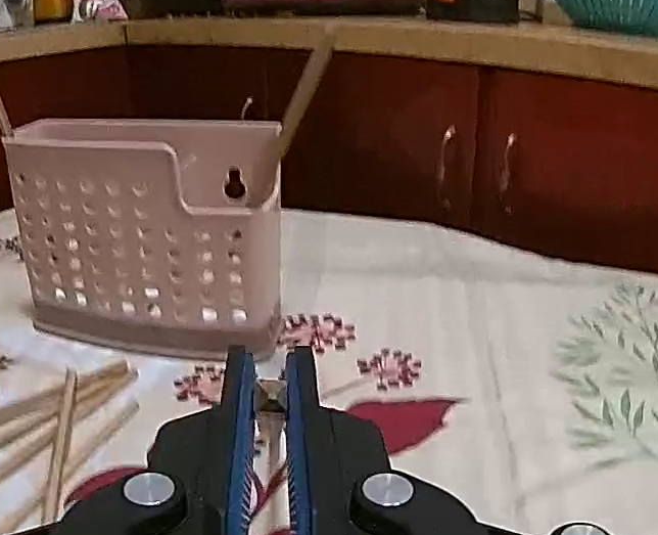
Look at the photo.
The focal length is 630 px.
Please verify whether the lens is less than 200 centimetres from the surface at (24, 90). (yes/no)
Yes.
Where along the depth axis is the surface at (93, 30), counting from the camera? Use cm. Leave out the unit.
103.4
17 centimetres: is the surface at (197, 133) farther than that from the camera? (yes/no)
Yes.
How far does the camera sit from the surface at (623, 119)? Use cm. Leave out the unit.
62.9
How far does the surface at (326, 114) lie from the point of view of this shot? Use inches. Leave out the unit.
34.4
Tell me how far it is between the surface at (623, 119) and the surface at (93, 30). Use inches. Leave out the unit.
35.4
